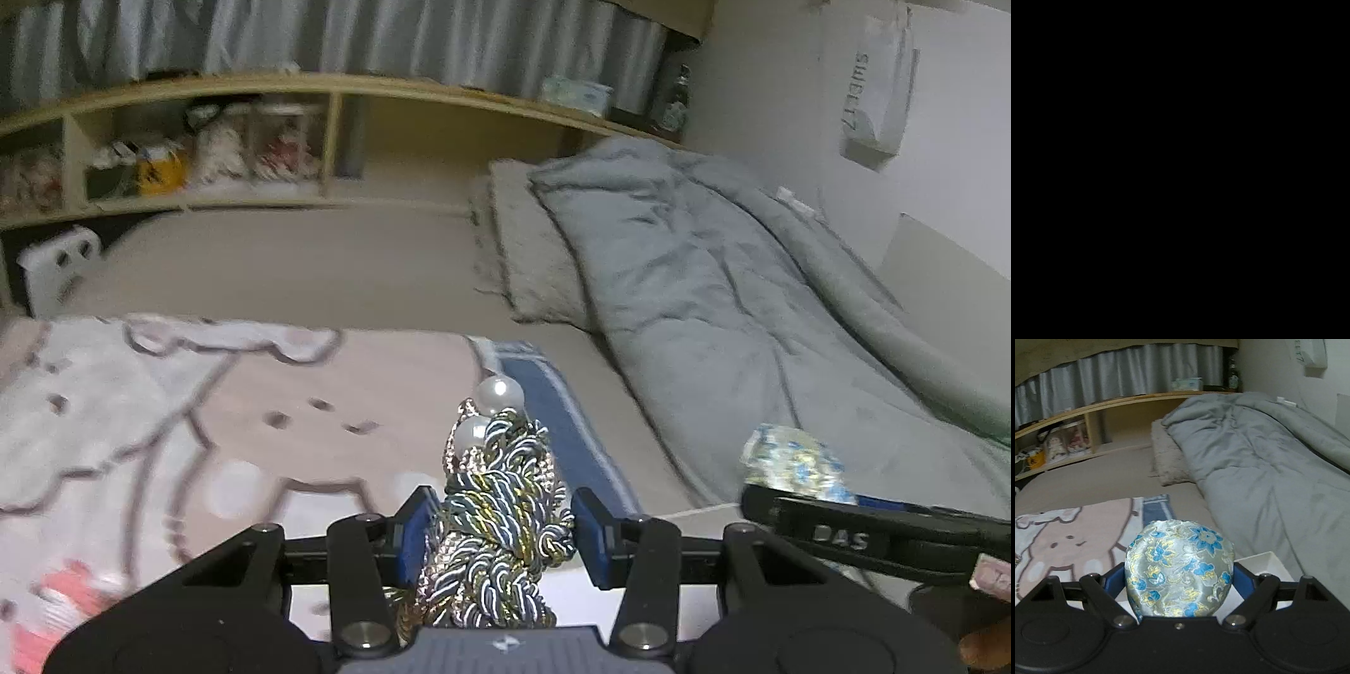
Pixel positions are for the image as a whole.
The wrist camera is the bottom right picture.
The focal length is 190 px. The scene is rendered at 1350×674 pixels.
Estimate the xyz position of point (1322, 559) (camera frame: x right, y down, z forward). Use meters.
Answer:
(0.216, 0.077, 0.228)

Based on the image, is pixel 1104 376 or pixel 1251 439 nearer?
pixel 1251 439

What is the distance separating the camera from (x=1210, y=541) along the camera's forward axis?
13.0 cm

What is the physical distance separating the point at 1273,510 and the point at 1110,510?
0.435 metres

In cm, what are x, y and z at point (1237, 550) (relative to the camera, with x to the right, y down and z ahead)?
(11.8, 9.4, 39.0)

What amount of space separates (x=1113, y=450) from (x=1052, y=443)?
43.8cm

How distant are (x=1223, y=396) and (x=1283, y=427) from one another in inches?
13.79

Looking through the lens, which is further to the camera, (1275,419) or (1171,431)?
(1171,431)

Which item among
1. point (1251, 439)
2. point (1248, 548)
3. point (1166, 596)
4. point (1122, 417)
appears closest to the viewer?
point (1166, 596)

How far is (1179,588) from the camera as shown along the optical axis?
0.346 ft

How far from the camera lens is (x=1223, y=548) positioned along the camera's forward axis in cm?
12.9

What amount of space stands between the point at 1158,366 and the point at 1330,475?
48.88 inches

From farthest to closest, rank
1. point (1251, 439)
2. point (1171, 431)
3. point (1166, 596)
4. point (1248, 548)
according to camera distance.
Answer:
point (1171, 431)
point (1251, 439)
point (1248, 548)
point (1166, 596)

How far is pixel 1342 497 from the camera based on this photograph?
0.281m

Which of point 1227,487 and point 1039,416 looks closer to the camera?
point 1227,487

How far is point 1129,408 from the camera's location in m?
1.127

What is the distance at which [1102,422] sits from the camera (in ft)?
3.757

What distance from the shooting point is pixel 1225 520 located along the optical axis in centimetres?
43.8

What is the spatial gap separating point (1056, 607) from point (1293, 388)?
1.124m

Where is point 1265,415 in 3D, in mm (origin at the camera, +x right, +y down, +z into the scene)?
(315, -351, 622)

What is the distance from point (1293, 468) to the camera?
0.407 metres

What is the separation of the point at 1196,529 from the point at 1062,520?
1.791 feet

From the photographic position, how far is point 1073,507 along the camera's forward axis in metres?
0.599
